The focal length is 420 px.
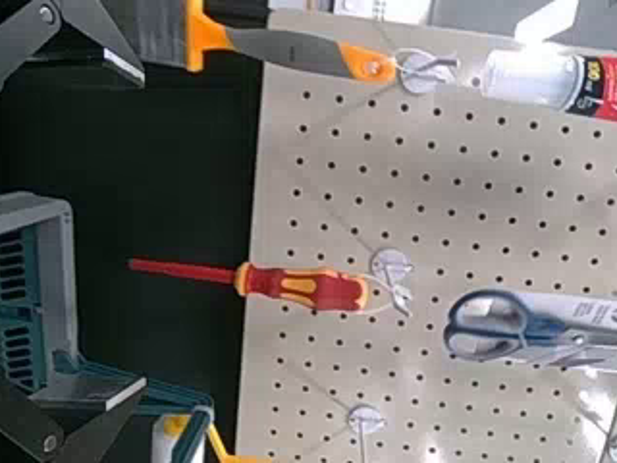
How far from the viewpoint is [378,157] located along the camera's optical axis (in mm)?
374

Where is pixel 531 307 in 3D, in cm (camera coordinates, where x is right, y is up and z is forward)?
(16.0, -5.5, 28.7)

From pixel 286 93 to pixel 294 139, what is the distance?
0.04 metres

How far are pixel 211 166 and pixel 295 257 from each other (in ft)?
0.39

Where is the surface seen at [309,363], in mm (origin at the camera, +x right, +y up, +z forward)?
(2, -137, 431)

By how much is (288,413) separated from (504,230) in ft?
0.95

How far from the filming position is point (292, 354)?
1.403 ft

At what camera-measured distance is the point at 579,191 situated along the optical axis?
36.1 cm

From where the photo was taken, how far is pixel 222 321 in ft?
1.46

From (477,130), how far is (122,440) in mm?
500

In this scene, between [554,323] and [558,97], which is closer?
[558,97]

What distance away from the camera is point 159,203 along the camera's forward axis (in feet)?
1.38

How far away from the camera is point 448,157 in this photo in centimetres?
36.7

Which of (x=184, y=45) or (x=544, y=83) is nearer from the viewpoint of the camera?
(x=544, y=83)

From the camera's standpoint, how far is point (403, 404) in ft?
1.41

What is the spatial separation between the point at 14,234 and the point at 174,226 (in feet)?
0.45

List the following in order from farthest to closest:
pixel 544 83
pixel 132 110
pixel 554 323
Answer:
pixel 132 110 → pixel 554 323 → pixel 544 83

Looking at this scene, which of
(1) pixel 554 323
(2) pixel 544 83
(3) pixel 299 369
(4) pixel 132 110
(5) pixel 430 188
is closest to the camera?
(2) pixel 544 83

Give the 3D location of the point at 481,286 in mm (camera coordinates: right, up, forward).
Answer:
(167, -53, 391)

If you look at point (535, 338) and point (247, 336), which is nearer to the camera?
point (535, 338)

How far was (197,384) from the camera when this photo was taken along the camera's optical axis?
467 millimetres

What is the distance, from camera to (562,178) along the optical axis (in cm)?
36.0

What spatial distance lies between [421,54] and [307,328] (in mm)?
271
